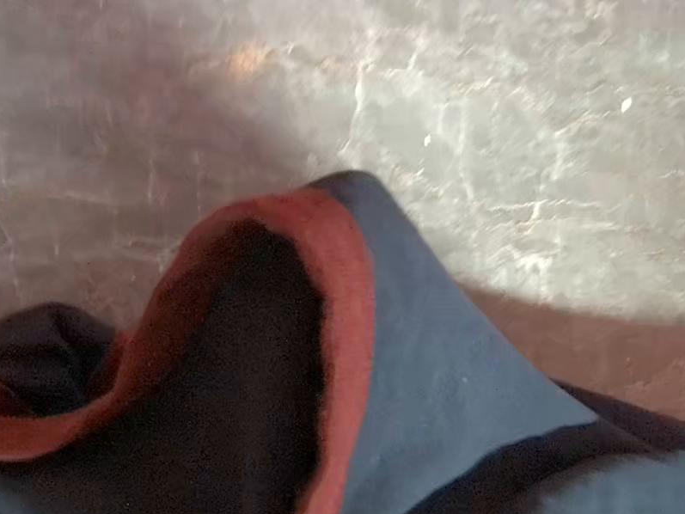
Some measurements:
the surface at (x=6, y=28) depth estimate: 20.8 cm
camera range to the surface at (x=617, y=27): 41.4 cm
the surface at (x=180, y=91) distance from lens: 24.6 cm
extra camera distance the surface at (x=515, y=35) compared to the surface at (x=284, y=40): 8.5 cm
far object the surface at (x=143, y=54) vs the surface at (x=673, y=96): The surface at (x=673, y=96)
